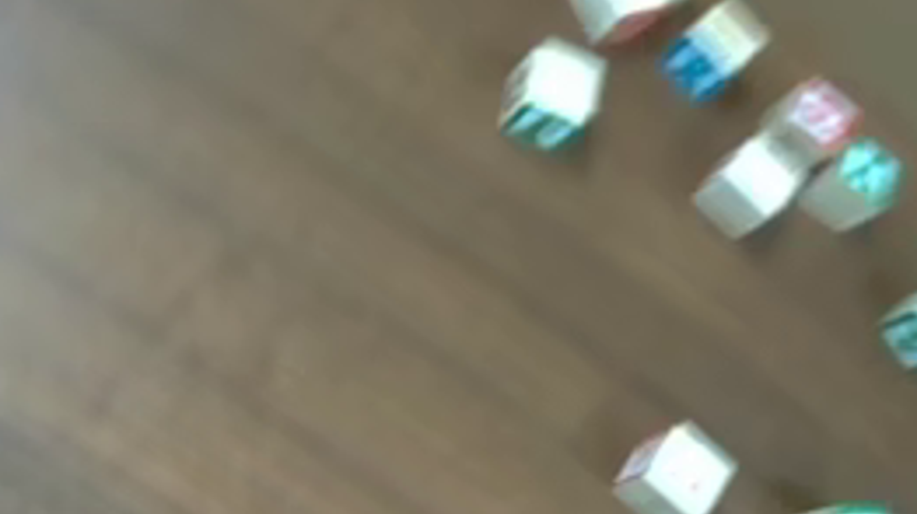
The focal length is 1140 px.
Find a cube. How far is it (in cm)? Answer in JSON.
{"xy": [680, 470], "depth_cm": 46.1}
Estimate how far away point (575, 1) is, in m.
0.56
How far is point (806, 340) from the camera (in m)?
0.55
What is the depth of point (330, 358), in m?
0.45
